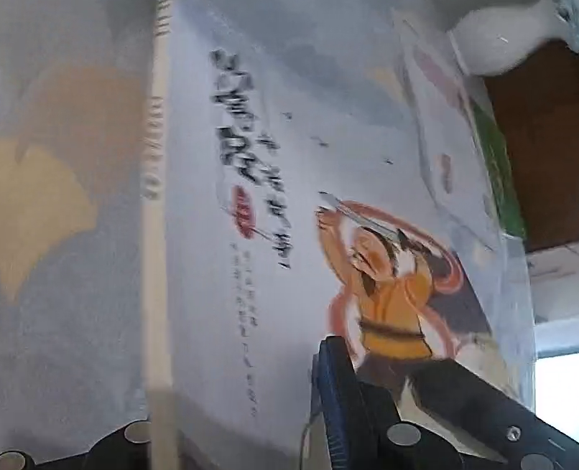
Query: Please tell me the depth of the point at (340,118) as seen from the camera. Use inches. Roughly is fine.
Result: ~10 inches
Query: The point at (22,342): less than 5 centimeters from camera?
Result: no
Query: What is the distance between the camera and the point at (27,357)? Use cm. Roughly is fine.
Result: ~11 centimeters
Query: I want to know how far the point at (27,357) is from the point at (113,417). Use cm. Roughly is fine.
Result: ~3 centimeters
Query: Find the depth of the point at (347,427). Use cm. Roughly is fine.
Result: ~8 centimeters
